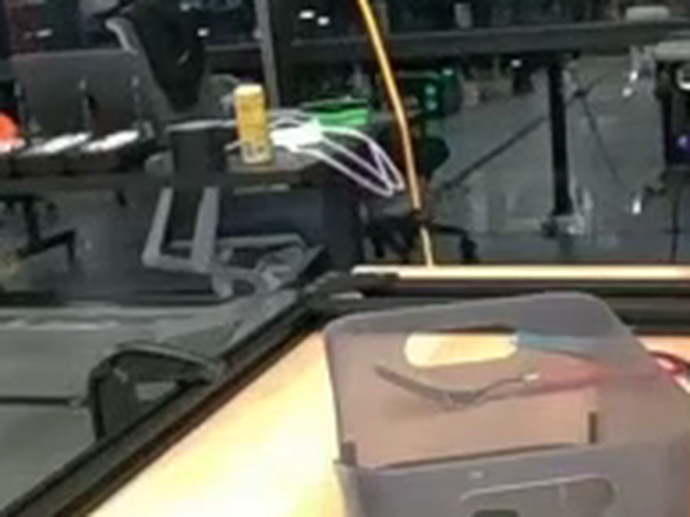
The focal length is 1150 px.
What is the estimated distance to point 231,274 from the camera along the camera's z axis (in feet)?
11.73

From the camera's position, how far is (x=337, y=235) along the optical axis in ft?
8.16

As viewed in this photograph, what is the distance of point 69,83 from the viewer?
8.410ft

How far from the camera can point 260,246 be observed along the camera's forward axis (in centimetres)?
347.3

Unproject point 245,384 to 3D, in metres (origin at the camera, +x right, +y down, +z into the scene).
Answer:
(-0.060, 0.081, 0.737)

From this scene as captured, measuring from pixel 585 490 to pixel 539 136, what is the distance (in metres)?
3.33

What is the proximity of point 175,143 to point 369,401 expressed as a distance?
70.69 inches

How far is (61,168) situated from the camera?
7.539 ft

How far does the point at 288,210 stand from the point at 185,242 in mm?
326

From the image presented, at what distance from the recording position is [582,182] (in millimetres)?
3634

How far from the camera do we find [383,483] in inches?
15.30

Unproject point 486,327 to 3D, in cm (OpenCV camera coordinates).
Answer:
(7.4, 3.6, 58.8)

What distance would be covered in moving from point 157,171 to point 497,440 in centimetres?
179.8

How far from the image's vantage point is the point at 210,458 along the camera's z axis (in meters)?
0.63

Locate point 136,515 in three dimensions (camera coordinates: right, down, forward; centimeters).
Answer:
(-10.0, 12.6, 57.0)

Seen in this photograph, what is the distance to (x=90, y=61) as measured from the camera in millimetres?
2529

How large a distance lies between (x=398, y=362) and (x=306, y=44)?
3.22 meters

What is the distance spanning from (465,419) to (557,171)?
10.326ft
